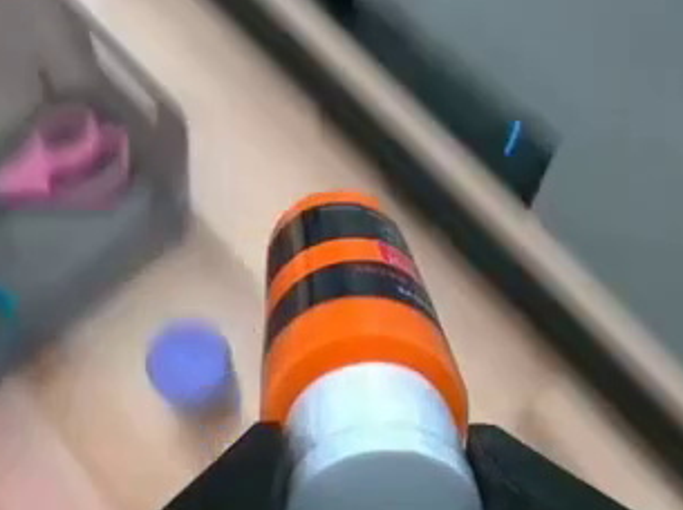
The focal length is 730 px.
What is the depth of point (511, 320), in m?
0.40
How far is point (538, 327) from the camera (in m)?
0.39
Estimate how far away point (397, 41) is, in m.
0.46
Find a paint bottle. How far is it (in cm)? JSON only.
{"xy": [363, 390], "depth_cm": 10.5}
